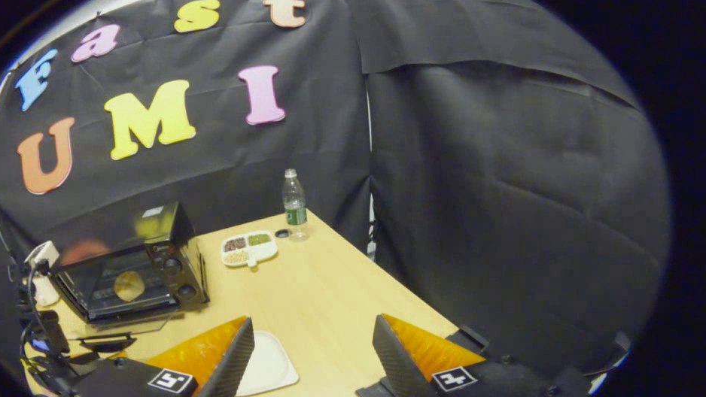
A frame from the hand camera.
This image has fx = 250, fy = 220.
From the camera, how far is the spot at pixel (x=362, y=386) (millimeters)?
242 millimetres
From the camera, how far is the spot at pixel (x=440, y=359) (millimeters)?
82 millimetres
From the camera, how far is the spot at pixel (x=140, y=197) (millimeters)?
660 millimetres
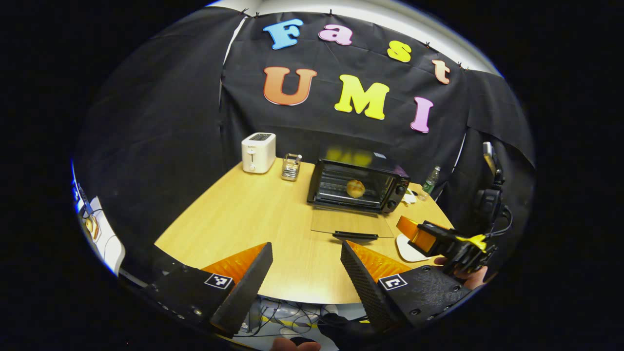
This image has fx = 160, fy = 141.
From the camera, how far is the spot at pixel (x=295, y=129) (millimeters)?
837 millimetres
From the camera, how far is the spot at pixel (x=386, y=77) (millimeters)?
675 millimetres
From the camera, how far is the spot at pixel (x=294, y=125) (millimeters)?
827 millimetres
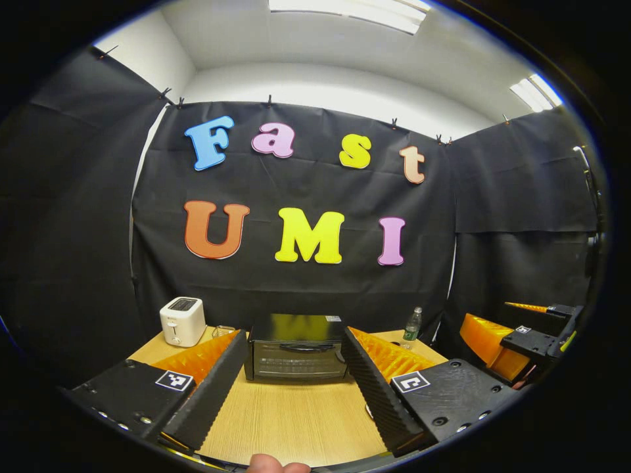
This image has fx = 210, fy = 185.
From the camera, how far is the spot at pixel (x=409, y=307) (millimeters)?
987 millimetres
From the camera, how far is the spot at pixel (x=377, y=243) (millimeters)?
1002 millimetres
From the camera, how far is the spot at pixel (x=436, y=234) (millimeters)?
1034 millimetres
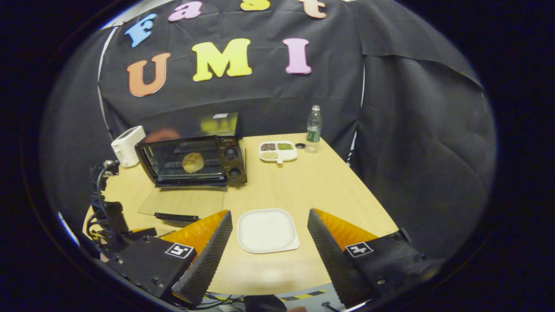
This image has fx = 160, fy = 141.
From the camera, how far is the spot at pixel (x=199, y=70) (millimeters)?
702 millimetres
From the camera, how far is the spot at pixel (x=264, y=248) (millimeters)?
282 millimetres
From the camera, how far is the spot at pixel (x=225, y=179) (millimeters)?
457 millimetres
